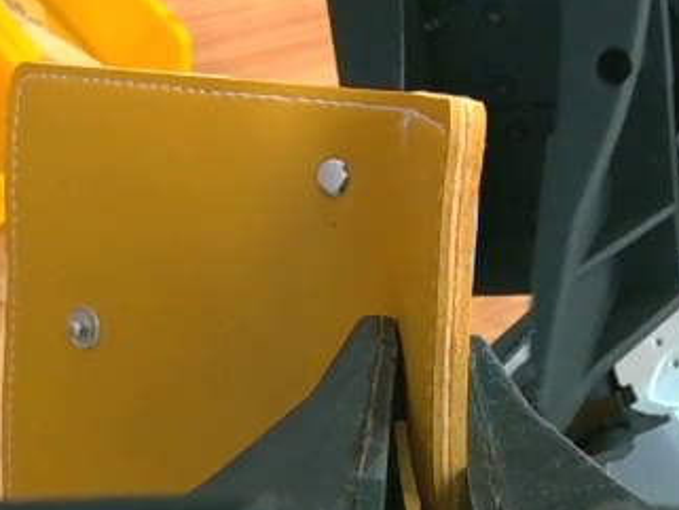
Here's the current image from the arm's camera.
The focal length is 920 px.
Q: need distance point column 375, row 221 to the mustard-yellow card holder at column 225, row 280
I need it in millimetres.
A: 26 millimetres
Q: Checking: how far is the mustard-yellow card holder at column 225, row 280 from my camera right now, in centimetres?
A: 13.9 centimetres
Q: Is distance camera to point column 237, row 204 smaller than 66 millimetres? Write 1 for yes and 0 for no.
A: 0
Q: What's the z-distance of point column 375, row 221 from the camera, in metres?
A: 0.127 metres
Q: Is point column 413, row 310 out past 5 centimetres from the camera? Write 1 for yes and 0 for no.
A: 1
